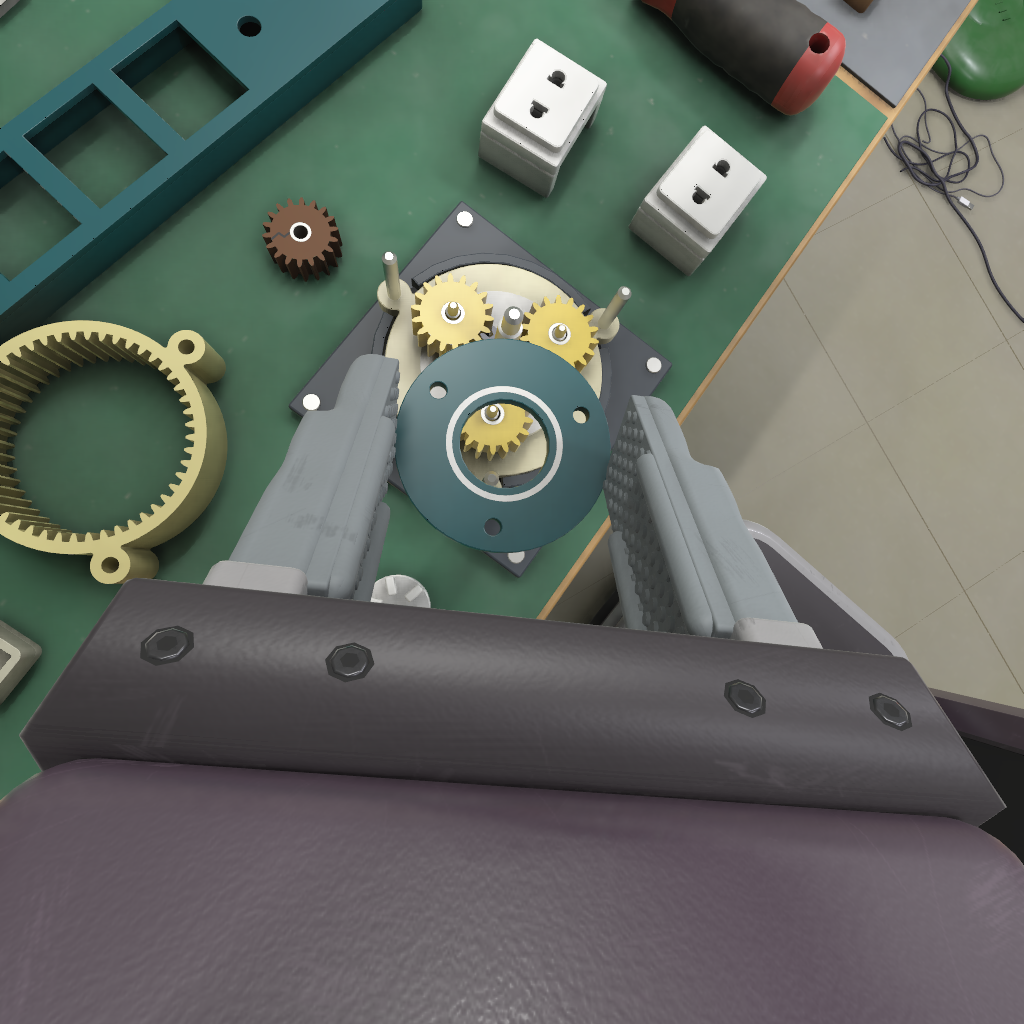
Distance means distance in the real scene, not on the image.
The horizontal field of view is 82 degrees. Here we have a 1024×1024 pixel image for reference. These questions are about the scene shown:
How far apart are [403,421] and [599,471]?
0.054 m

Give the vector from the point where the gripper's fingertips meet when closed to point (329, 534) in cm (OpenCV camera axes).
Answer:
(-2.7, 2.6, -6.2)

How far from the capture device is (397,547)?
241 millimetres

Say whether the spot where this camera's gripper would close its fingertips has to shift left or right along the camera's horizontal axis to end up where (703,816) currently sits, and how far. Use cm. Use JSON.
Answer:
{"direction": "right", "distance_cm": 1.9}

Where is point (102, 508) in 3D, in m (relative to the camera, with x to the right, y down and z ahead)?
(-0.158, -0.001, 0.228)

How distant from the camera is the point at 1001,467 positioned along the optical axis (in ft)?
4.139

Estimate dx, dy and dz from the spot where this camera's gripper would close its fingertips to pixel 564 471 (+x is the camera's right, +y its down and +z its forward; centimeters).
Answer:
(1.5, 1.1, 0.6)

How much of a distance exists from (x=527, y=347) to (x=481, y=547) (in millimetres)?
56

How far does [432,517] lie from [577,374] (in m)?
0.055

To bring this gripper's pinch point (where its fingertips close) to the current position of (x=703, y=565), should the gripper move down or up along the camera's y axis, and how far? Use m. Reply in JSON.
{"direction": "down", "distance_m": 0.031}

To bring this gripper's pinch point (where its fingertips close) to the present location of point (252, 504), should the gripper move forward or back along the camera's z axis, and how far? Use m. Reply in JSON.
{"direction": "forward", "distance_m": 0.083}

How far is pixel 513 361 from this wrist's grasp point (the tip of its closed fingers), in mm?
20

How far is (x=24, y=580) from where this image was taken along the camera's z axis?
221 millimetres

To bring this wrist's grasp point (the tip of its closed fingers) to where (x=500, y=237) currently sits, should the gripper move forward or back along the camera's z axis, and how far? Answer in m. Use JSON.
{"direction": "forward", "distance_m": 0.102}

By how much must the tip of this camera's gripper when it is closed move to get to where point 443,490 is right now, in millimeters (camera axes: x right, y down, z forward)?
(-17, 17, 2)

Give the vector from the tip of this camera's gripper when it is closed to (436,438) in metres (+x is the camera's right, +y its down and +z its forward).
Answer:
(-0.019, 0.003, 0.003)

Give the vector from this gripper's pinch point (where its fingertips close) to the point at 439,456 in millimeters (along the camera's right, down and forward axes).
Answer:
(-18, 8, 2)

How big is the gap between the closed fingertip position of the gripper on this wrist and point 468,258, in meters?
0.112

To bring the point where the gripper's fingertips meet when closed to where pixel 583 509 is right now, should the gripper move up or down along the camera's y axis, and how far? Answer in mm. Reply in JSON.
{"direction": "down", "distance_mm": 22}

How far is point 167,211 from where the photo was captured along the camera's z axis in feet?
0.784
